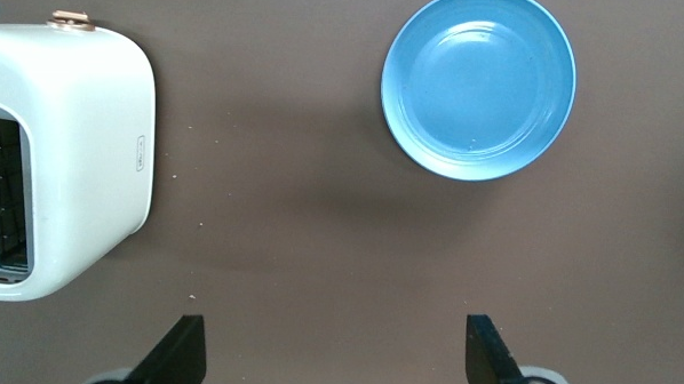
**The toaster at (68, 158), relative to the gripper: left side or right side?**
The toaster at (68, 158) lies to the gripper's left.

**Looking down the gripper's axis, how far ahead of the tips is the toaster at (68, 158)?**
Along the tool axis, the toaster at (68, 158) sits beyond the tool tip by 186 mm.

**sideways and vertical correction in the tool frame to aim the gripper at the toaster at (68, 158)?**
The alignment correction needed for the toaster at (68, 158) in gripper coordinates is 224 mm left and 45 mm up.

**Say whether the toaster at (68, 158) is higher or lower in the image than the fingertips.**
The toaster at (68, 158) is higher in the image.

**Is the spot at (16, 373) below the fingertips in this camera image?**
Yes.

